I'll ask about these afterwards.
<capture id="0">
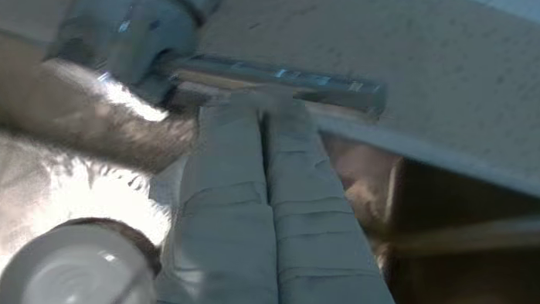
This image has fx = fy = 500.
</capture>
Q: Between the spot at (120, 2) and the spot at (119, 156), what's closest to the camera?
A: The spot at (120, 2) is nearer.
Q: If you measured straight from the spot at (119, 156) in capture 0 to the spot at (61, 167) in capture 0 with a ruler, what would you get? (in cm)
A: Around 5.1 centimeters, point to point.
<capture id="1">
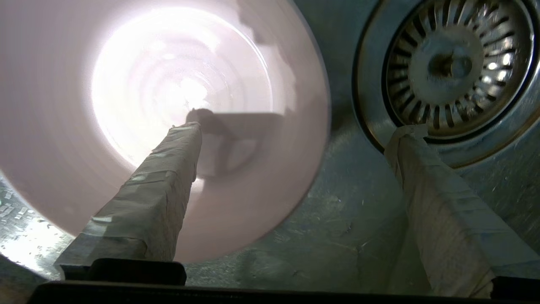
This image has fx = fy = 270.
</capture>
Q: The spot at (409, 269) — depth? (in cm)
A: Around 19.7 centimeters.
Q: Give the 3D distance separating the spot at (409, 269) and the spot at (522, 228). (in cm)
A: Around 8.3 centimeters.
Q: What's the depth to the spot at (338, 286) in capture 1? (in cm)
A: Estimated at 19.8 centimeters.
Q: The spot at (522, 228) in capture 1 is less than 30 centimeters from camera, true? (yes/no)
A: Yes.
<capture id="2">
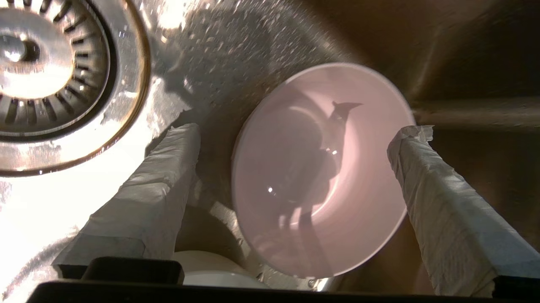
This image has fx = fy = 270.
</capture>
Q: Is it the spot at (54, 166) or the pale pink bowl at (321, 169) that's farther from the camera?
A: The pale pink bowl at (321, 169), it's more distant.
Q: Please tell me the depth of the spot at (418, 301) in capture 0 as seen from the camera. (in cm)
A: Roughly 43.5 centimeters.
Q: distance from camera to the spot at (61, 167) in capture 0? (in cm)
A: About 41.7 centimeters.
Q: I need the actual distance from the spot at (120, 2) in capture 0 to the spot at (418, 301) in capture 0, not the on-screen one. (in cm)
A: I'd say 36.7 centimeters.
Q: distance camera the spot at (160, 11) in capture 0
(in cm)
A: Its depth is about 17.0 centimeters.
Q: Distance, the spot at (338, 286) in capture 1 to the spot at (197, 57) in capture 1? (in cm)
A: Around 18.0 centimeters, point to point.
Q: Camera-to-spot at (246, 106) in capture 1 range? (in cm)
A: 15.3 centimeters.
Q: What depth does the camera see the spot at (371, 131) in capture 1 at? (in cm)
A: Depth: 16.7 centimeters.
